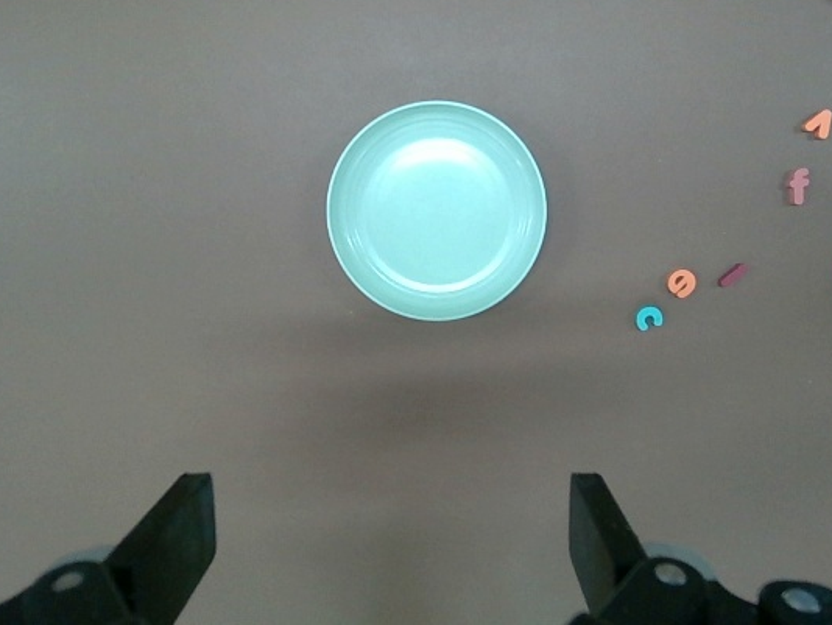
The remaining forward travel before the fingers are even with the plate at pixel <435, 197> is 40.2 centimetres.
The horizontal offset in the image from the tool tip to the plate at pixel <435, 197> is 1.3 centimetres to the right.
